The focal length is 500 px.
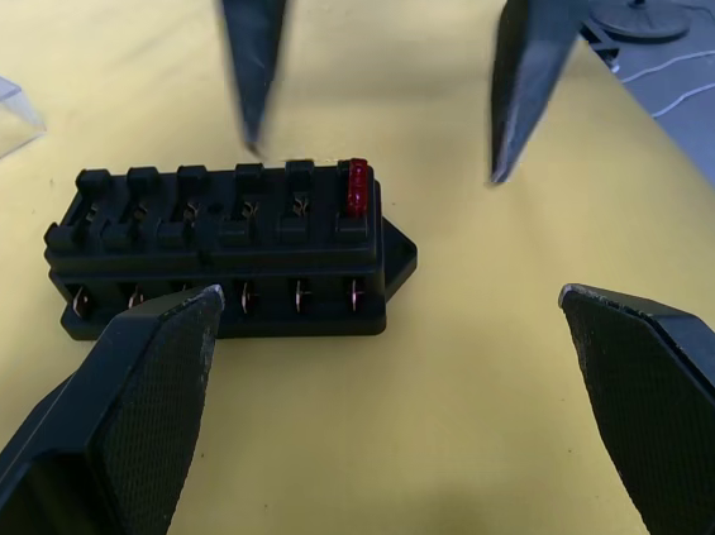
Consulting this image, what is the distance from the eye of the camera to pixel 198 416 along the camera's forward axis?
0.09 metres

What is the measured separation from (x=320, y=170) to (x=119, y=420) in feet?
0.32

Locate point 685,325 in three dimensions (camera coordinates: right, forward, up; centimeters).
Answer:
(4.8, 7.3, -0.8)

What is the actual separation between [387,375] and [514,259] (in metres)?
0.06

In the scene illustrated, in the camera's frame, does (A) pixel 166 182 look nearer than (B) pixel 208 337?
No

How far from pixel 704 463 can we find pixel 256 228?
0.10 meters

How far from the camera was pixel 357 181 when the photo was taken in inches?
5.23

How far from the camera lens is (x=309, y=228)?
0.13 meters

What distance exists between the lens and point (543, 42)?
107 millimetres

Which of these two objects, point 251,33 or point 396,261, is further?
point 396,261

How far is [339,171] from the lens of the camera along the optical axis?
13.9 centimetres

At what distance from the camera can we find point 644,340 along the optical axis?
7.5 centimetres

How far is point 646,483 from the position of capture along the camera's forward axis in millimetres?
75

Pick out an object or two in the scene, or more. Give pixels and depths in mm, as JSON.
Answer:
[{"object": "fuse box", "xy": [225, 249], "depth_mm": 127}]

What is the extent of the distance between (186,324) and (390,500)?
6.0 centimetres

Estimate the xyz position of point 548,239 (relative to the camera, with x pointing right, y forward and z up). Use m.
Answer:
(0.060, 0.158, 0.009)

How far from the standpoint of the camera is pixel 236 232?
0.12 meters

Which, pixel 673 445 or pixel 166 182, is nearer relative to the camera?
pixel 673 445
